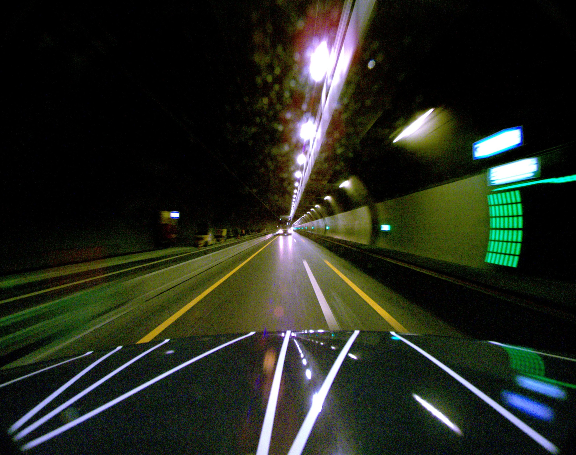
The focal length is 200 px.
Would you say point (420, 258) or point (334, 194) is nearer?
point (420, 258)

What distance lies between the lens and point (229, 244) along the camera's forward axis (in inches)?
872

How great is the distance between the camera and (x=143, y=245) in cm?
1441

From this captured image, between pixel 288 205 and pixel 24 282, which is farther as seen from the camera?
pixel 288 205

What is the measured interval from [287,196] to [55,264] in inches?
1397

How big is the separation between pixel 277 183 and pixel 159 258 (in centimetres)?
2041

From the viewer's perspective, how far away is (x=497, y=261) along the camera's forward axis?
19.6 ft

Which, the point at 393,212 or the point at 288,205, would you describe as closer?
the point at 393,212

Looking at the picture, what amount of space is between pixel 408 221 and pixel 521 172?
5.58m

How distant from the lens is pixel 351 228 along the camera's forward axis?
20467 millimetres

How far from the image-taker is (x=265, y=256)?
1164cm

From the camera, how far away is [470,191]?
6728 millimetres

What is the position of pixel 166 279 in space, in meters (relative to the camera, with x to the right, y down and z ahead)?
(-3.13, 1.27, 5.17)

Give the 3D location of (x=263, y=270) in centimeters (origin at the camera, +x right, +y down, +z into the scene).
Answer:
(-101, 160, 792)

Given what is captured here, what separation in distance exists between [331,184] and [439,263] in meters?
12.7

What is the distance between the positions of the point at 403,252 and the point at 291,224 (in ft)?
109

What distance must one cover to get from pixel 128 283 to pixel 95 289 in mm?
767

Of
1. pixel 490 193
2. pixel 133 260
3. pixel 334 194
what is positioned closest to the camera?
pixel 490 193

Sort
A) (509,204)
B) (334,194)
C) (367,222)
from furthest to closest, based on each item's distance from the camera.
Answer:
1. (334,194)
2. (367,222)
3. (509,204)

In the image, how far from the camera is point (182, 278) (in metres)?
5.90

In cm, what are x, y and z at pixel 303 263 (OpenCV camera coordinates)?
(64, 152, 925)

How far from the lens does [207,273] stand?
758 centimetres

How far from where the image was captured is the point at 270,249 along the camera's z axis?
15.7 m
